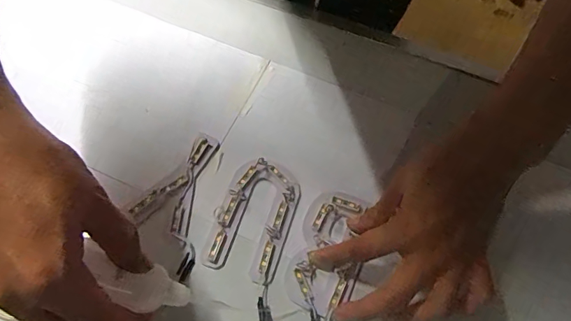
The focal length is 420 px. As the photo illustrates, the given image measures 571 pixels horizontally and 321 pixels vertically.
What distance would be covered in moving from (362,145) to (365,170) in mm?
27

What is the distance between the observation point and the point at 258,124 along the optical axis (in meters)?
0.430

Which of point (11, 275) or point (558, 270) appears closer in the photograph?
point (11, 275)

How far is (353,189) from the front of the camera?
1.335 ft

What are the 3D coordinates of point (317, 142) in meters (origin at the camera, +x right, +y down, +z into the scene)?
(0.032, -0.019, 0.427)

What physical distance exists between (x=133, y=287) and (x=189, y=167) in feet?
0.482

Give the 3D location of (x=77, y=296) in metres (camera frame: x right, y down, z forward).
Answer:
(-0.110, 0.072, 0.224)

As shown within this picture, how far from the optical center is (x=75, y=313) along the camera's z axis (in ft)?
0.735

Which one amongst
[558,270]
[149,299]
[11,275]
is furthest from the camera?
[558,270]

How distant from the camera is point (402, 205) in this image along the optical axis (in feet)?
1.064

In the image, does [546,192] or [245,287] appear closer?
[245,287]

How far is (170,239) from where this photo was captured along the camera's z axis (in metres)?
0.364

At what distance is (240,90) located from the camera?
1.468ft

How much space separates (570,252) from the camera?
39.5 cm

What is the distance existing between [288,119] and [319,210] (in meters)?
0.104

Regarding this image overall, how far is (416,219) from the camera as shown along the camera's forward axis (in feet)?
1.030

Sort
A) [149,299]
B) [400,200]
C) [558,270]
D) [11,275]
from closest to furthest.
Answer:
[11,275], [149,299], [400,200], [558,270]

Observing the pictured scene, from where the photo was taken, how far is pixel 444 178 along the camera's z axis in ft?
1.037

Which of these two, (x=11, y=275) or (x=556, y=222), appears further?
(x=556, y=222)

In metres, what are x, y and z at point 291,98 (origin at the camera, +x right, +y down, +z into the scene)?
(0.005, -0.066, 0.444)

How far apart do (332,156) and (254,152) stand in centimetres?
7.7

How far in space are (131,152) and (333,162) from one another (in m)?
0.200

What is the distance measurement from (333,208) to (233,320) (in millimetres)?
127
